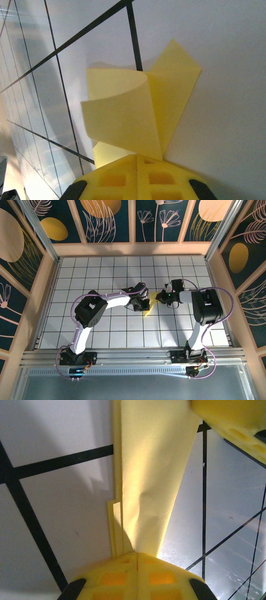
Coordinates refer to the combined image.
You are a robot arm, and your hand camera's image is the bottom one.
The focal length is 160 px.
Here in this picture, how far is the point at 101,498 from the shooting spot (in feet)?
0.241

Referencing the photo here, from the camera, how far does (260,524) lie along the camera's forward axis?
18.9 centimetres

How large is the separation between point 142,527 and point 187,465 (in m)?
0.045

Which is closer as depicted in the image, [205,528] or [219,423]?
[219,423]

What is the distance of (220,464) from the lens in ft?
0.376

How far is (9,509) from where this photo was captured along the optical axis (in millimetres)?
56

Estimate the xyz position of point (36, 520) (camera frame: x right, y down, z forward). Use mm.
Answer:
(-36, 7, 62)

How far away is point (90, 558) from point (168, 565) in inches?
1.45

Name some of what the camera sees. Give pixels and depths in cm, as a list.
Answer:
- paper [149,475]: 8.2 cm

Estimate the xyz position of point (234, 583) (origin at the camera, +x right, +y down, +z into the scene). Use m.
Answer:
(0.124, 0.100, 0.196)

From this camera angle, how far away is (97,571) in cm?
7.0

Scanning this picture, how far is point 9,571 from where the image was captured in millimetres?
61

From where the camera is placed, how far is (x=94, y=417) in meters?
0.063

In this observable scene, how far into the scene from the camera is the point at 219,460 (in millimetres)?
112

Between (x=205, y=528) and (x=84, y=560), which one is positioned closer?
(x=84, y=560)

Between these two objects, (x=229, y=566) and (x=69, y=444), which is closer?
(x=69, y=444)

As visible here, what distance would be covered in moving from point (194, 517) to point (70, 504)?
0.084 meters

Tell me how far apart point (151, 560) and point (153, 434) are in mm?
60
